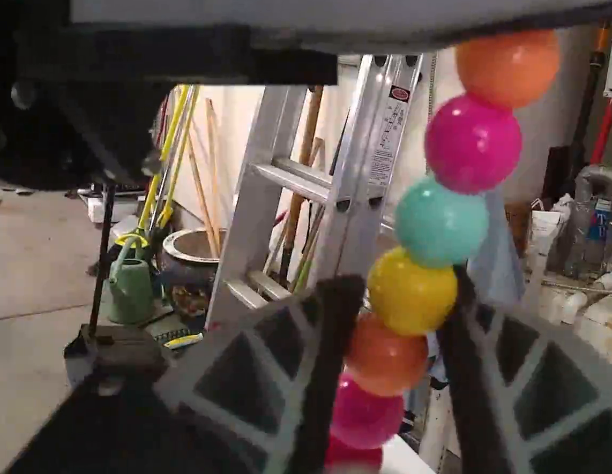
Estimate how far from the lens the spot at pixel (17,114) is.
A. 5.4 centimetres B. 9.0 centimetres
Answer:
B.
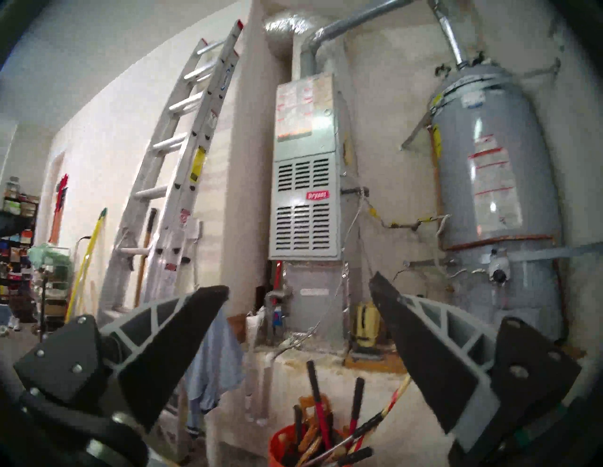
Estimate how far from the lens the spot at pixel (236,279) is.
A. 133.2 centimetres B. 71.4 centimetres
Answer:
A.
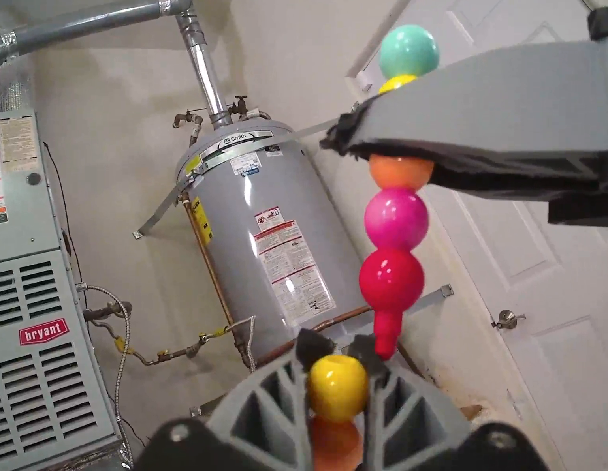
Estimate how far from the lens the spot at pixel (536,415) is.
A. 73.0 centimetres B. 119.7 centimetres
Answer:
B.
